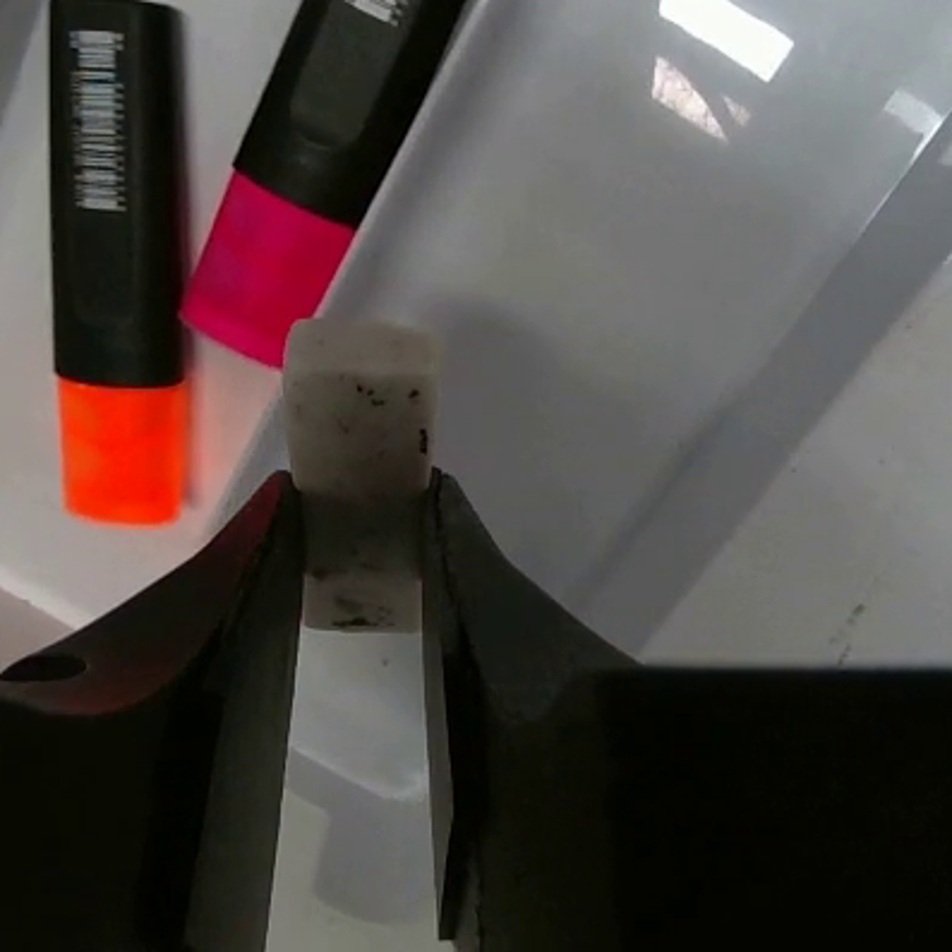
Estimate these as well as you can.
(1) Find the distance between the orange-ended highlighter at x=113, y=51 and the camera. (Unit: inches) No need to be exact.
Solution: About 7 in.
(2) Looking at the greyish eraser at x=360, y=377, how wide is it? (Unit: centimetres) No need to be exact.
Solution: About 2 cm.
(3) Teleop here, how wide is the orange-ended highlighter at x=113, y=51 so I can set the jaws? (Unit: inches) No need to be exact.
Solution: About 1 in.
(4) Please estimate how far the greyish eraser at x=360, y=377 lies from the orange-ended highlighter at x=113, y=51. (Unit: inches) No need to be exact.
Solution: About 3 in.
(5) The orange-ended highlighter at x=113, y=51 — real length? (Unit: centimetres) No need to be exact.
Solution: About 10 cm.
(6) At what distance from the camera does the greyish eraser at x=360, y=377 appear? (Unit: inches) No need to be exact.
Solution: About 5 in.
